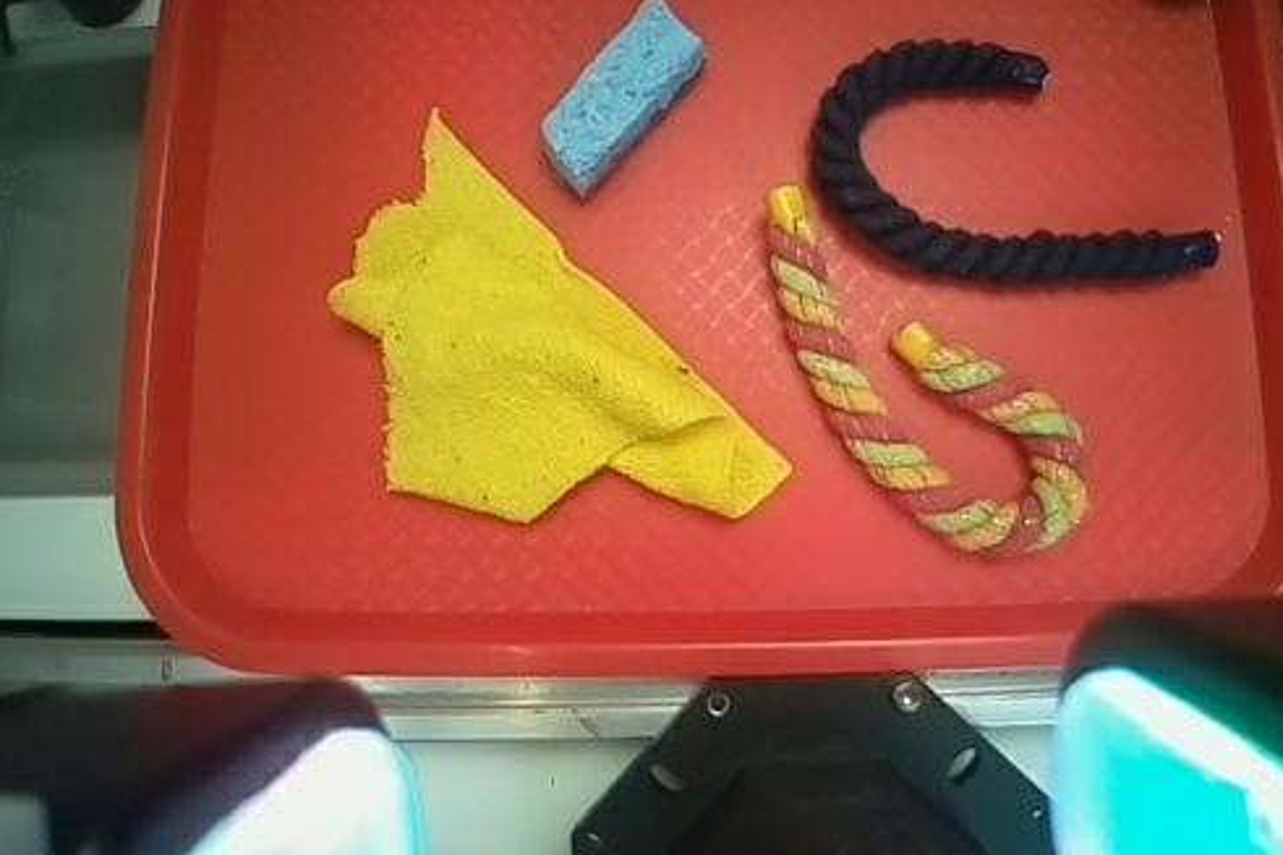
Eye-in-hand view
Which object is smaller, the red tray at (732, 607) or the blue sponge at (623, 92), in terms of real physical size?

The blue sponge.

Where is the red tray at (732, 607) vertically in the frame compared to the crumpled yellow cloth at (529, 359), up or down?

Down.

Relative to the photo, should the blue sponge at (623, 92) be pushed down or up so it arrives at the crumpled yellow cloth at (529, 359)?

Down.

